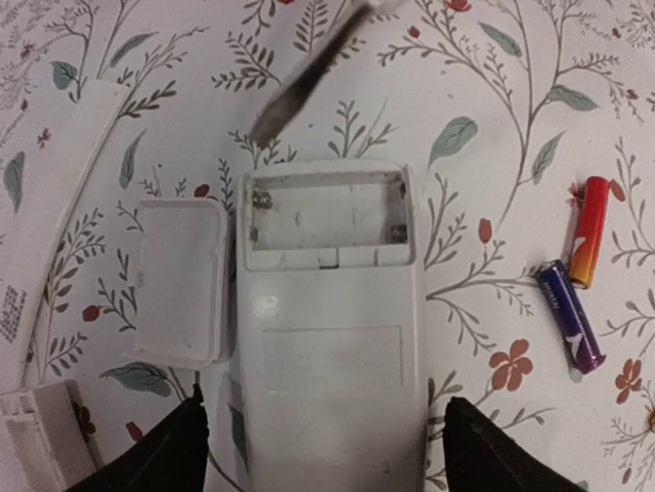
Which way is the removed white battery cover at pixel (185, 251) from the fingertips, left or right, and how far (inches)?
left 1.9 in
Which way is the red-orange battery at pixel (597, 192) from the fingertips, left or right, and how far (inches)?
right 4.0 in
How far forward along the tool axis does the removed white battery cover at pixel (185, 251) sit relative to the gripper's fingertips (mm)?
40 mm
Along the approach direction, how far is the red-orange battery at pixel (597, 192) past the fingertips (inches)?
1.6 in
